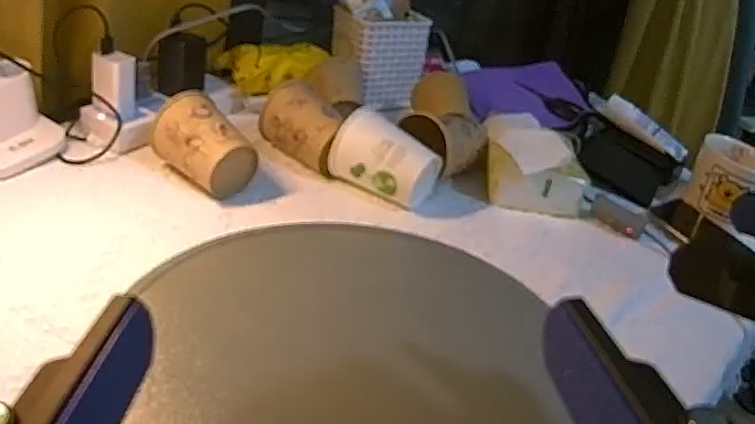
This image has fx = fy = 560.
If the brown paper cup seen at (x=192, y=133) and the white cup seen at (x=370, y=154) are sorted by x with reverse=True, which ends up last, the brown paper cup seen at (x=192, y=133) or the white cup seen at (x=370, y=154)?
the brown paper cup

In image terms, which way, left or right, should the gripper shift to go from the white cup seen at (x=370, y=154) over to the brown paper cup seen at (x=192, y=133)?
left

